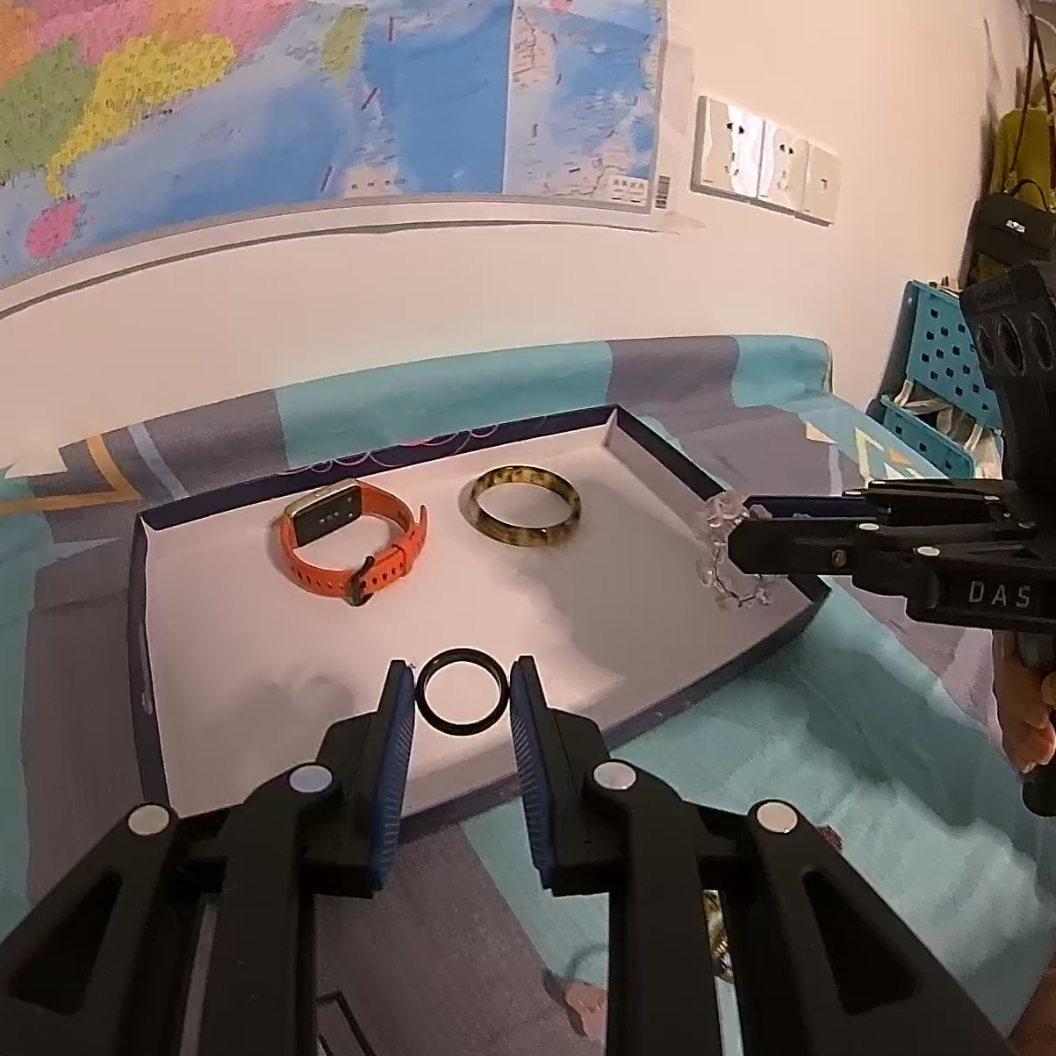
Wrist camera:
Q1. is the orange watch thinner than 10 centimetres across
Return JSON.
A1. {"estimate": true}

